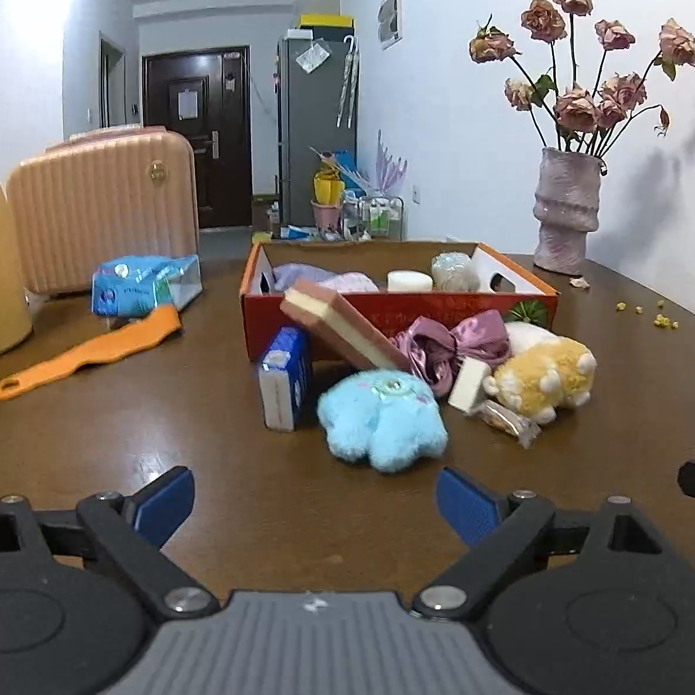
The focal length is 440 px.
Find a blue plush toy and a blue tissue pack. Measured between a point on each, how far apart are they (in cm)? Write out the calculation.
Blue plush toy: at (380, 421), depth ≈ 29.2 cm
Blue tissue pack: at (284, 377), depth ≈ 30.4 cm
Offset across the image ≈ 7.2 cm
Depth offset = 30.4 − 29.2 = 1.2 cm
Straight-line distance = √(offset across the image² + depth offset²) = √(7.2² + 1.2²) = 7.3 cm
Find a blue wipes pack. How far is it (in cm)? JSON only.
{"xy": [143, 283], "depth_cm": 51.4}
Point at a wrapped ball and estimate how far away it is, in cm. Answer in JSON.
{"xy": [454, 270], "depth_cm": 55.5}
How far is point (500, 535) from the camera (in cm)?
7.7
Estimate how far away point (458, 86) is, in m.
1.380
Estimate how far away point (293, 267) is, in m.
0.545
